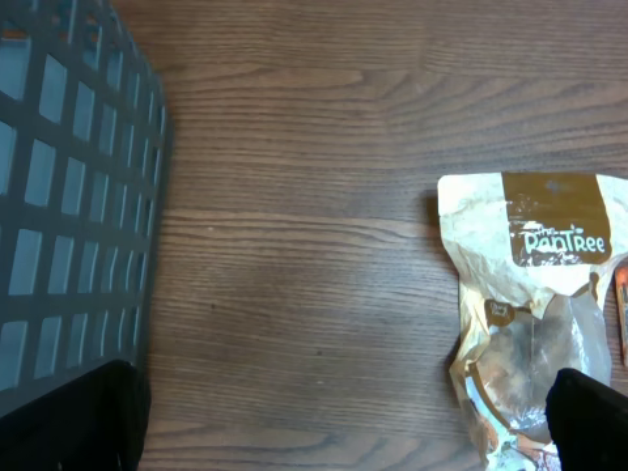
**What is the distance between the camera and the point at (x=491, y=352)?
[a] 5.9 inches
[b] 21.6 inches
[c] 41.4 inches
[d] 11.3 inches**
d

**what depth is the point at (x=386, y=144) at
[a] 27.7 inches
[b] 6.3 inches
[c] 13.2 inches
[d] 3.0 inches**
c

**Give the depth of the point at (x=573, y=359) relative to the camera.
[a] 5.4 inches
[b] 10.1 inches**
b

